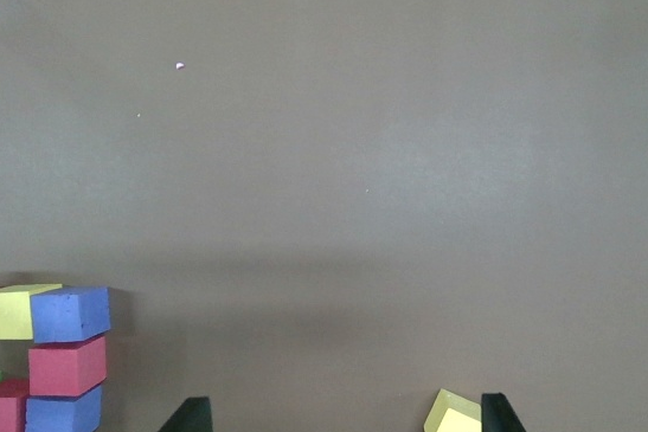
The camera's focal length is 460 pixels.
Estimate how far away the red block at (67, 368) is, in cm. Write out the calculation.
Real size: about 6.5 cm
Edge pixels: (66, 343), (69, 395)
Size in pixels = sqrt((69 - 66)^2 + (395 - 343)^2) = 52 px
Distance = focal length * real size / size in pixels = 460 * 6.5 / 52 = 57.5 cm
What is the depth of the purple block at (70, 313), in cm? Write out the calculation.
Real size: about 6.6 cm
Edge pixels: (69, 287), (72, 341)
Size in pixels = sqrt((72 - 69)^2 + (341 - 287)^2) = 54 px
Distance = focal length * real size / size in pixels = 460 * 6.6 / 54 = 56.2 cm
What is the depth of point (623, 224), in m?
0.608
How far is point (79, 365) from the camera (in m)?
0.565
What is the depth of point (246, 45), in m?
0.593
